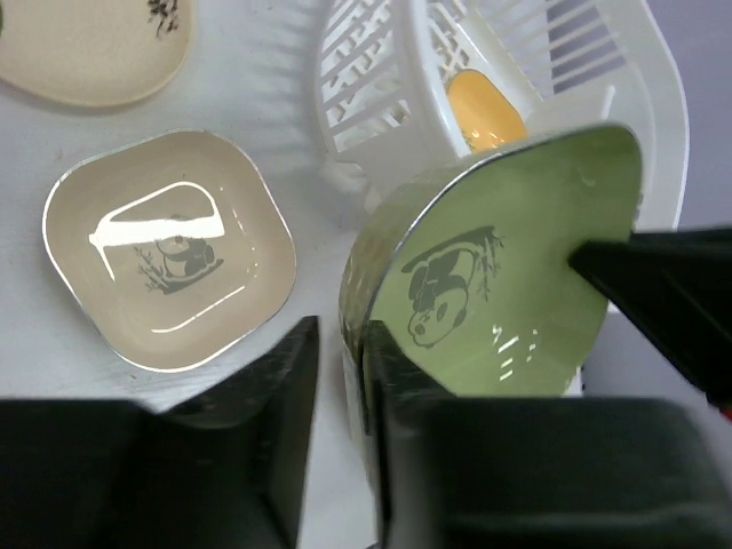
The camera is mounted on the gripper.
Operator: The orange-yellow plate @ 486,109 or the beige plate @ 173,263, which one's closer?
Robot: the beige plate
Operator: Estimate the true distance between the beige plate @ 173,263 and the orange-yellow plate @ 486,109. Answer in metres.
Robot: 0.361 m
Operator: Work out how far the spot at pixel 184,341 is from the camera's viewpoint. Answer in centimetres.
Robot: 32.2 cm
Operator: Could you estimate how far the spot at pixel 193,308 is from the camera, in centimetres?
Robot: 32.7 cm
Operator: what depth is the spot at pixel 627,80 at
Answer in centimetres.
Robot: 49.6 cm
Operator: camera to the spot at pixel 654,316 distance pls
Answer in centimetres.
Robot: 19.7 cm
